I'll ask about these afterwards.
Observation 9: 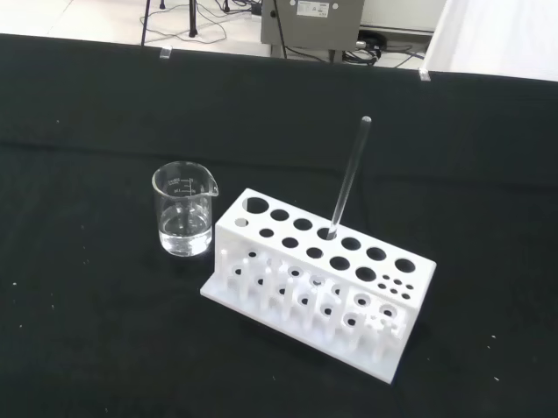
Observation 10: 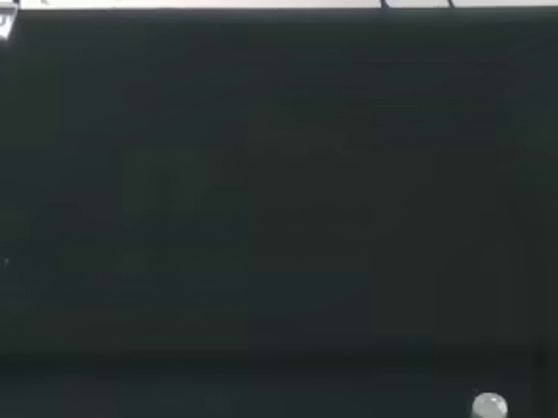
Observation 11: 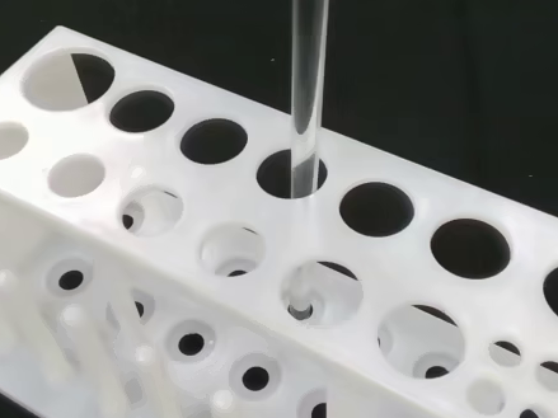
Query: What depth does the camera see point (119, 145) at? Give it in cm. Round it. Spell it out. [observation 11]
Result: Twenty-four centimetres.
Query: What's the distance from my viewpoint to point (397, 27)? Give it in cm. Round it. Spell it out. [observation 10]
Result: Eighty-four centimetres.
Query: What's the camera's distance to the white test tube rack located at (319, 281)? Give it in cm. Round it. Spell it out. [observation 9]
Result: Fifty-five centimetres.
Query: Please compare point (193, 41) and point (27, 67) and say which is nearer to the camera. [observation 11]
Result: Point (27, 67).
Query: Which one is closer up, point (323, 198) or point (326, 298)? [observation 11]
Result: Point (323, 198).
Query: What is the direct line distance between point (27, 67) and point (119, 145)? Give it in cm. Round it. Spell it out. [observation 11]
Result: Five centimetres.
